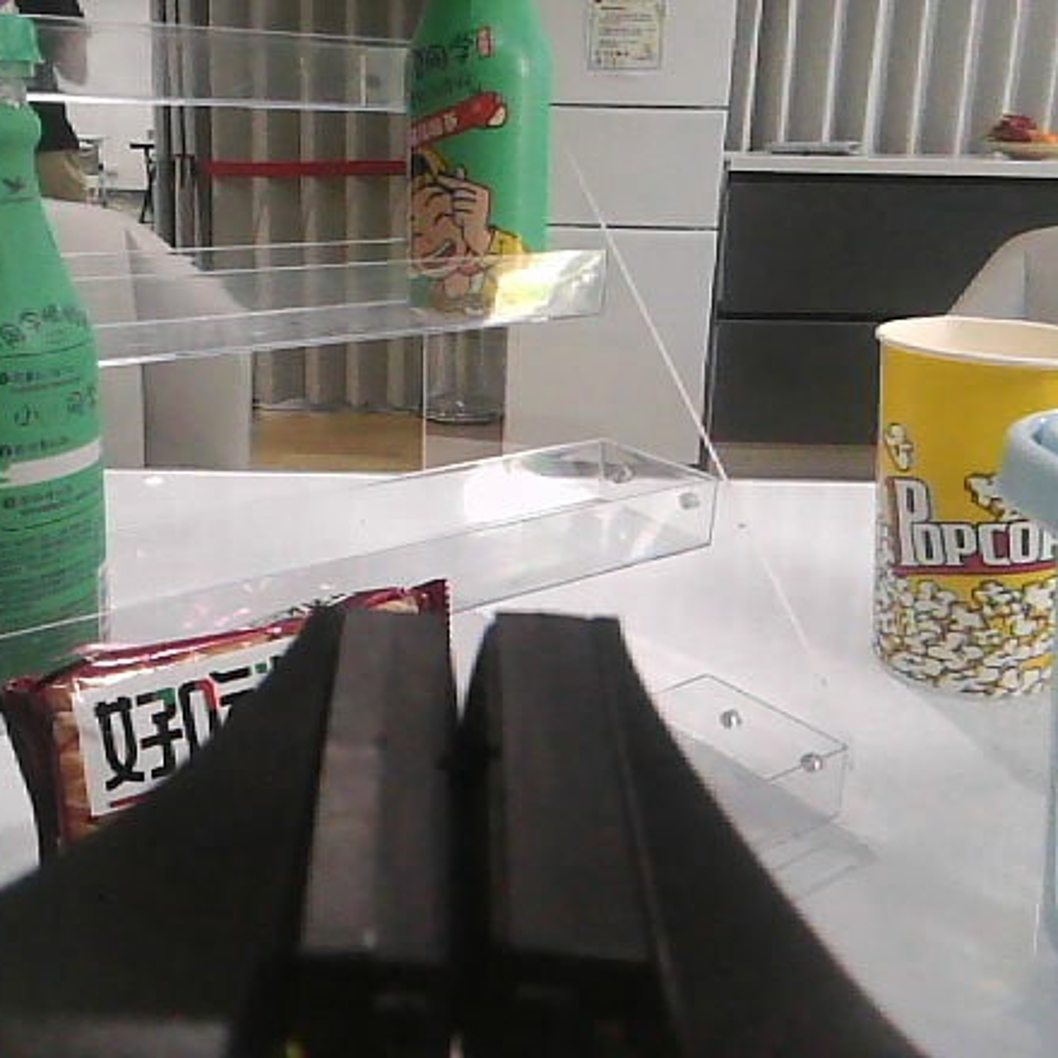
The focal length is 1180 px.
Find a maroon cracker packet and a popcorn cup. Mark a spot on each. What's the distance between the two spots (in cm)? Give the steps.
Maroon cracker packet: pixel (104, 727), depth ≈ 32.6 cm
Popcorn cup: pixel (963, 563), depth ≈ 57.7 cm
Gap in the image plane ≈ 34.1 cm
Depth gap = 57.7 − 32.6 = 25.1 cm
Total distance = √(gap in the image plane² + depth gap²) = √(34.1² + 25.1²) = 42.3 cm
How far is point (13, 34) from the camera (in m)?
0.341
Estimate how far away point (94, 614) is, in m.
0.361
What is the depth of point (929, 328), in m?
0.633
